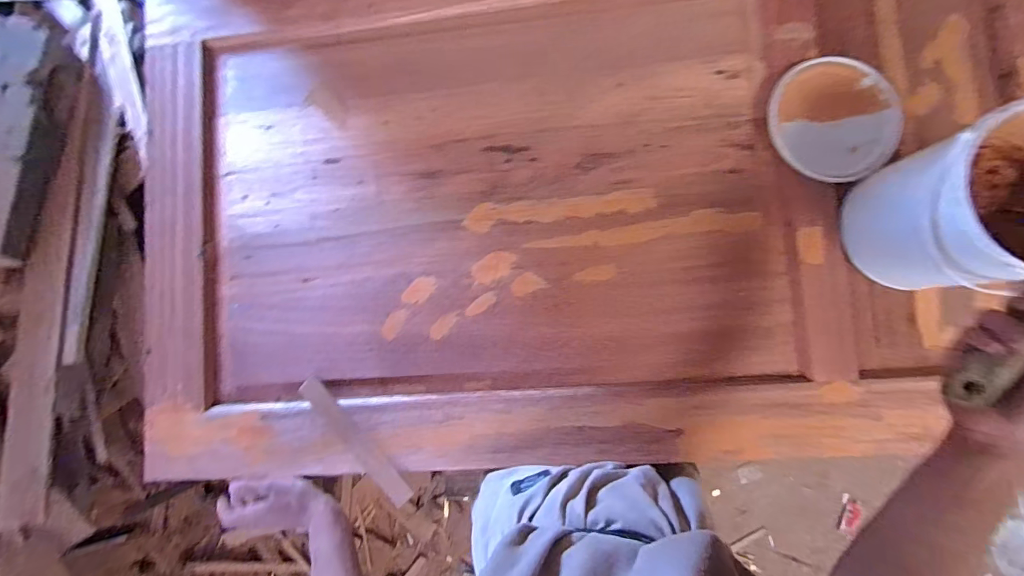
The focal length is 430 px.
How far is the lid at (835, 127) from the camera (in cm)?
60.7
